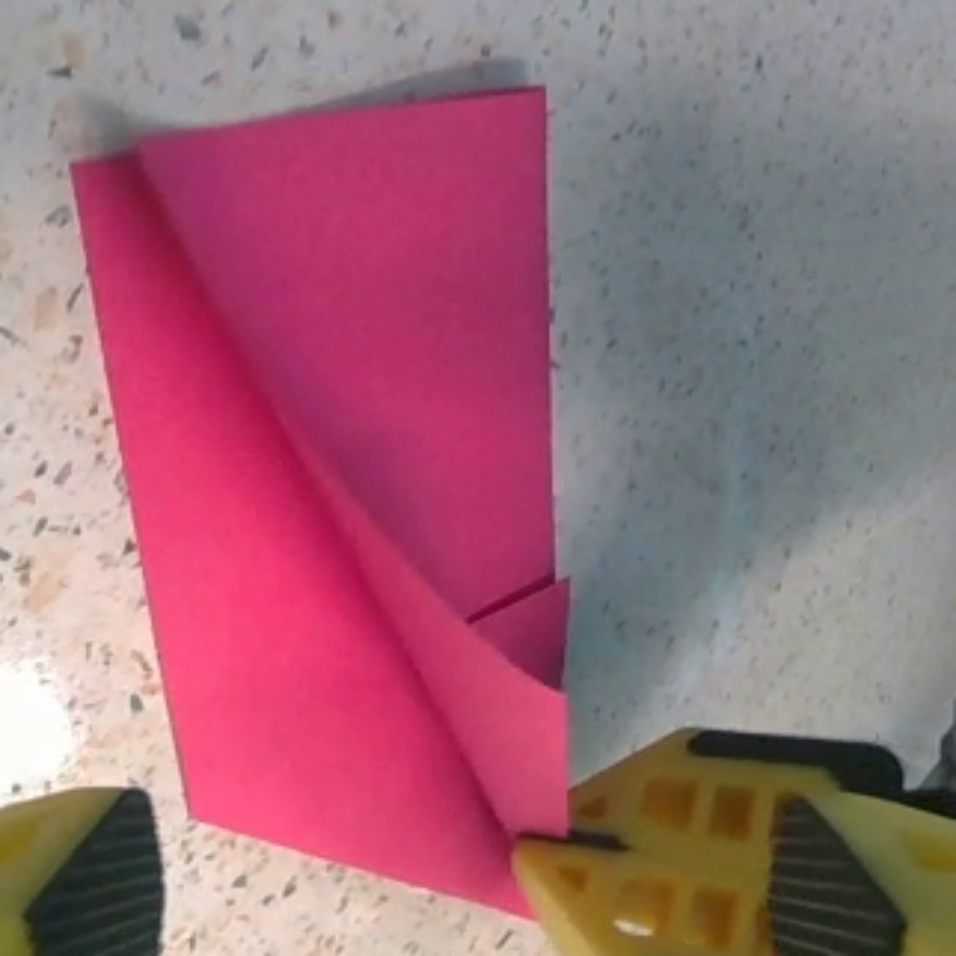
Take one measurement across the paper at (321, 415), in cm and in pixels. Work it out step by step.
True size ≈ 12.4 cm
Edges: (309, 117), (340, 858)
Size in the image = √((340 − 309)² + (858 − 117)²) = 742 px
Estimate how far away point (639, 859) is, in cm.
20.9
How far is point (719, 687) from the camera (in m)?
0.323
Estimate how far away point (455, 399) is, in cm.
20.5
